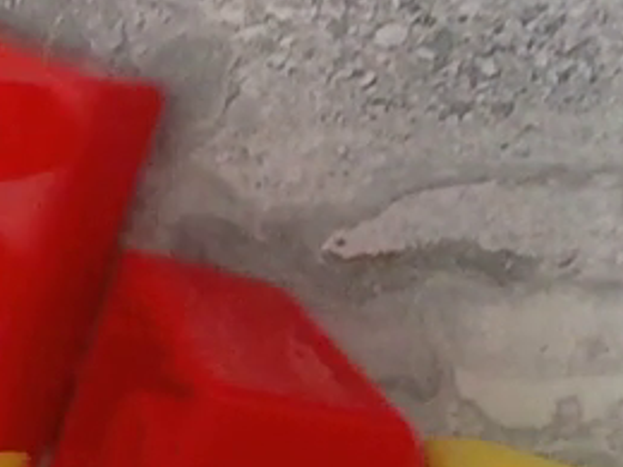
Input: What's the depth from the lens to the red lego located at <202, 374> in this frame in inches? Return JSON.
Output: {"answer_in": 2.9}
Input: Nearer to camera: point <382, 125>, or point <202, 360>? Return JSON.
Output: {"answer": "point <202, 360>"}
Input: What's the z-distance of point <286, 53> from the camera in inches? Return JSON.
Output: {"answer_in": 4.0}
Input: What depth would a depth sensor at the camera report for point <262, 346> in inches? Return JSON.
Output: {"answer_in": 3.3}
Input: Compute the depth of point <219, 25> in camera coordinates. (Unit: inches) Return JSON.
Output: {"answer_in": 4.0}
